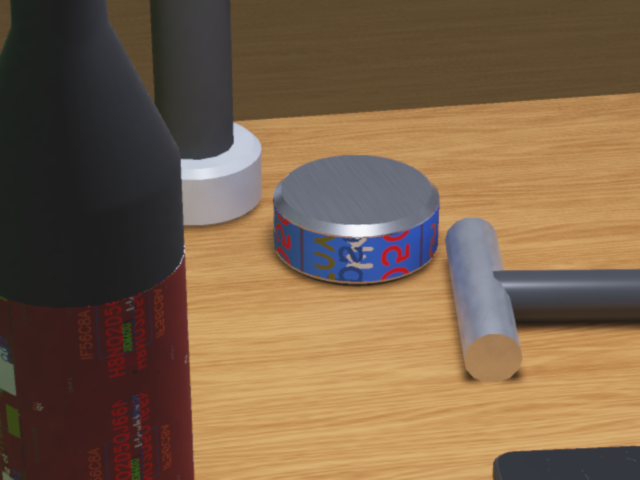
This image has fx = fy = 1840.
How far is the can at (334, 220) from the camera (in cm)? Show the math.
True span ~ 8.3 cm
Opposite edges: (273, 220), (438, 220)
Apparent span = 438 - 273 = 165 px
Depth = focal length * true span / apparent span = 1840 * 8.3 / 165 = 92.6 cm
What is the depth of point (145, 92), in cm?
62.3
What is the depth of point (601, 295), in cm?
87.8
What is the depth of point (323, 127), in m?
1.08
